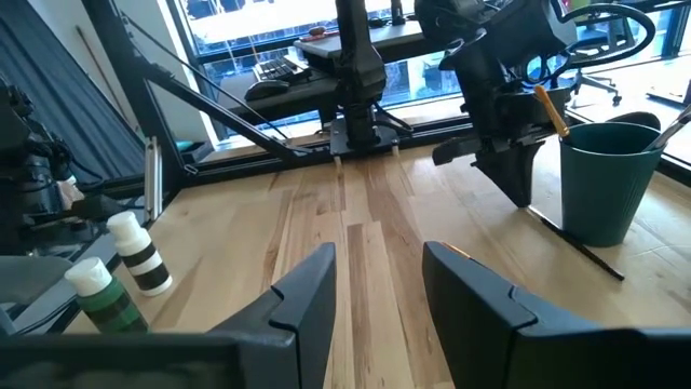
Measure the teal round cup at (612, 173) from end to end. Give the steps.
Real size ≈ 12.3 cm
Edges: (612, 122), (612, 245)
Apparent size = 245 - 122 = 123 px
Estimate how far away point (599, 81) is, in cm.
307.2
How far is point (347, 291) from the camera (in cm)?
35.7
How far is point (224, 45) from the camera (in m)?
3.396
